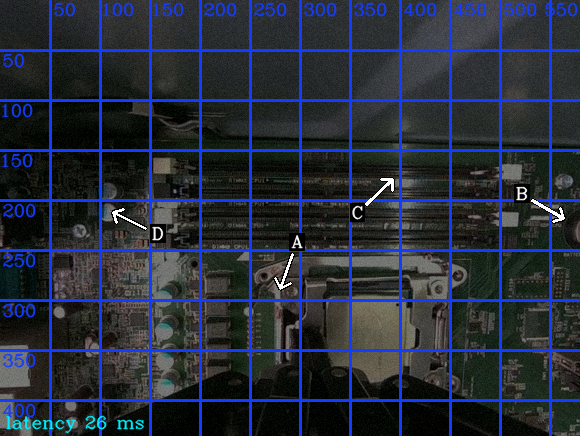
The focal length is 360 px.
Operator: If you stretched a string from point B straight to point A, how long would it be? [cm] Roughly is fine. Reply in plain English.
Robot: Point A lies at a distance from point B of about 15cm.
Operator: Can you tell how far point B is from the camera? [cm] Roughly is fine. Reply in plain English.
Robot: The camera is separated from point B by 18cm.
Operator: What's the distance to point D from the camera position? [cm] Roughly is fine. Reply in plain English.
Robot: In camera coordinates, point D has a depth of 16cm.
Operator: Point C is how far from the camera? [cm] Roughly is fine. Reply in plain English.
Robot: Point C is at a depth of 17cm.
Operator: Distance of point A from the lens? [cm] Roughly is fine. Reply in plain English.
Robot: The estimated depth of point A from the camera is 17cm.
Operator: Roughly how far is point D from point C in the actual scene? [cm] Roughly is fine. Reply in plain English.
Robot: The actual distance between point D and point C is close to 13cm.
